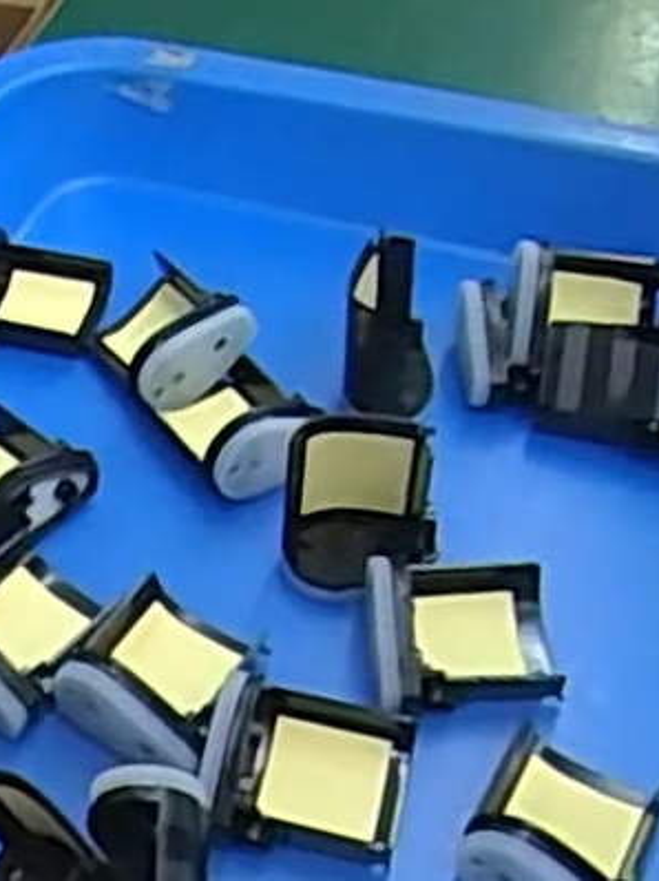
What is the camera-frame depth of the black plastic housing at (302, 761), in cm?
31.6
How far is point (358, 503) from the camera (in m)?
0.336
